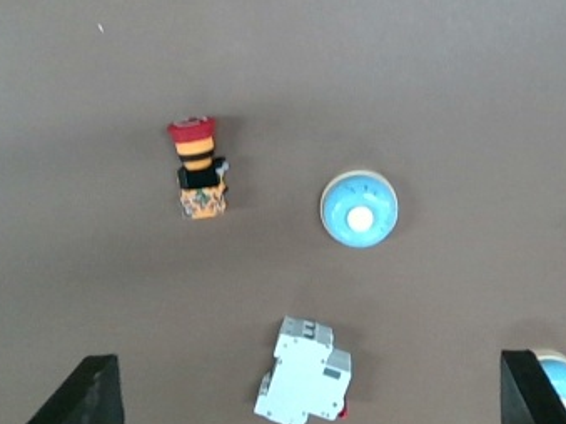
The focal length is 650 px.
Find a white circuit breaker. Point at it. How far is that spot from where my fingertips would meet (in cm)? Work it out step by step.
Where the fingertips would meet: at (309, 364), depth ≈ 16.4 cm
White circuit breaker: at (306, 384), depth ≈ 52.7 cm
Forward = object depth − fingertip depth = 52.7 − 16.4 = 36.3 cm
Right of the fingertips ≈ -2.7 cm
Down from the fingertips ≈ 14.9 cm
Distance = √(forward² + right² + down²) = √(36.3² + (-2.7)² + 14.9²) = 39.3 cm
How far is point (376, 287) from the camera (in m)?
0.553
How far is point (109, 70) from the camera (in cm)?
52.6
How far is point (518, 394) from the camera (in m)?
0.130
